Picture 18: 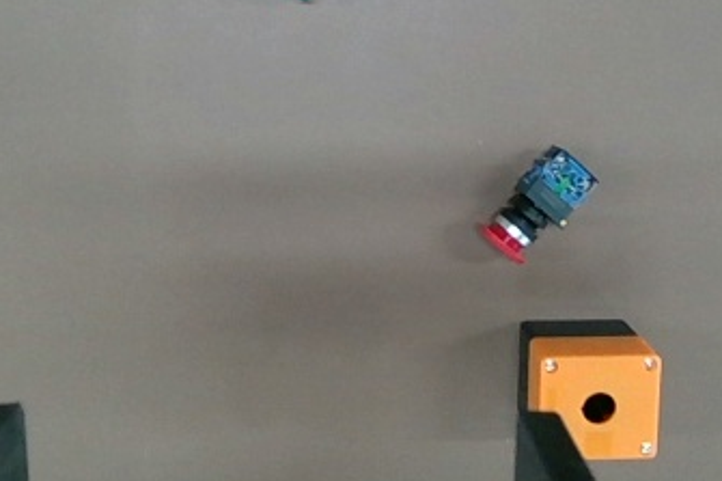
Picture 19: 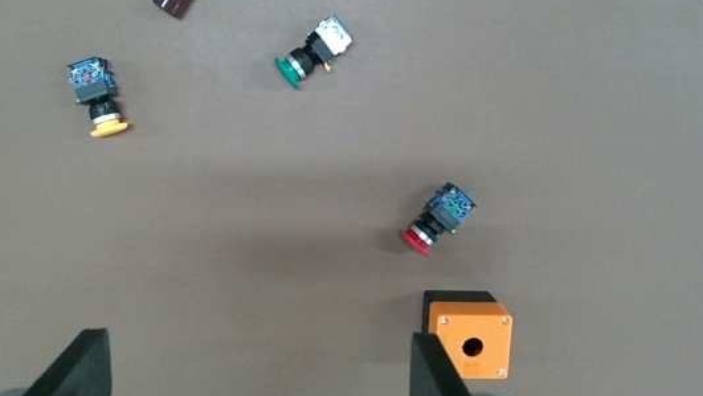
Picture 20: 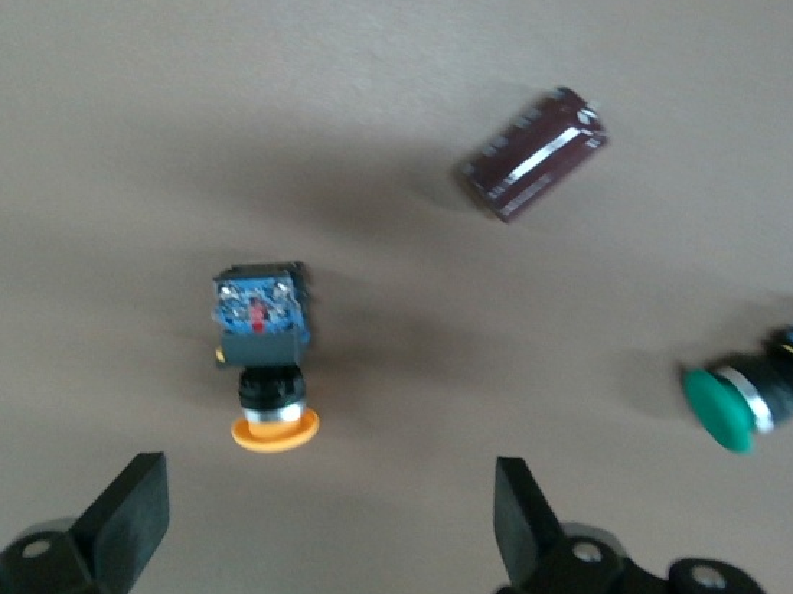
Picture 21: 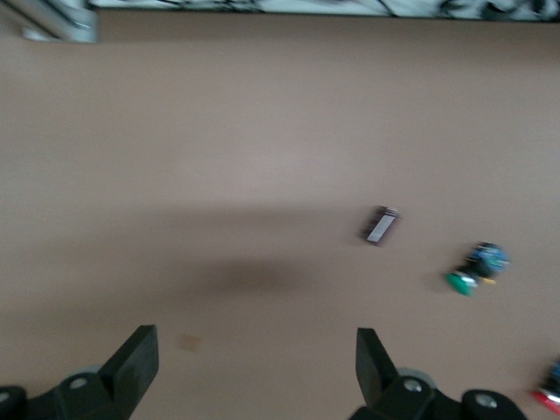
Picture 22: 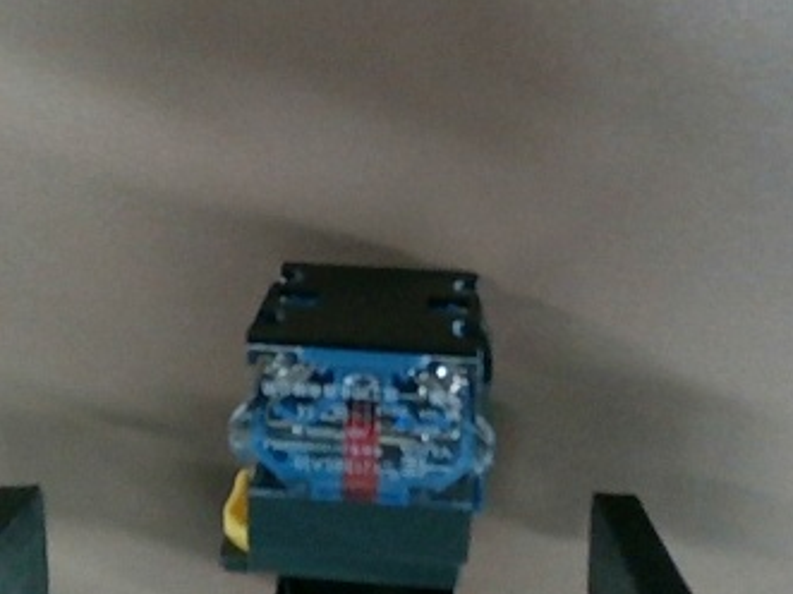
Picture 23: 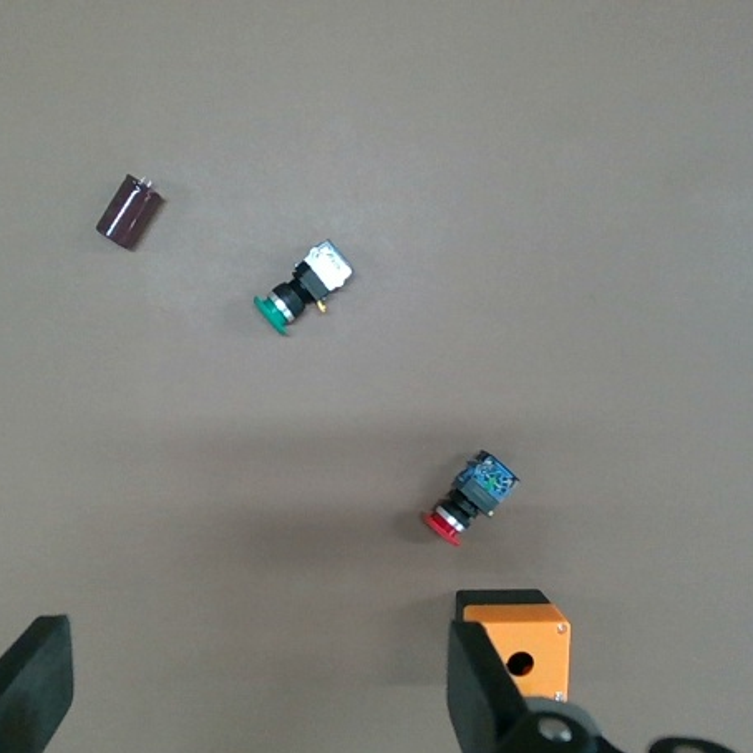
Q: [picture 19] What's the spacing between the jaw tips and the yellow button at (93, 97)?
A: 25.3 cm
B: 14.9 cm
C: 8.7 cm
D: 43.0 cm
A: D
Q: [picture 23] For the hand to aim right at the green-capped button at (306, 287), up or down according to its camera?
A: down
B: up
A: B
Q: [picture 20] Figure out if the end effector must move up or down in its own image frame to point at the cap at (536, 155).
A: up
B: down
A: A
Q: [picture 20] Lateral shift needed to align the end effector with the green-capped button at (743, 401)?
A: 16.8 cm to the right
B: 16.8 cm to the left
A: A
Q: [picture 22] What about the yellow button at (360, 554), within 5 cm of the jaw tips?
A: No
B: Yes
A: B
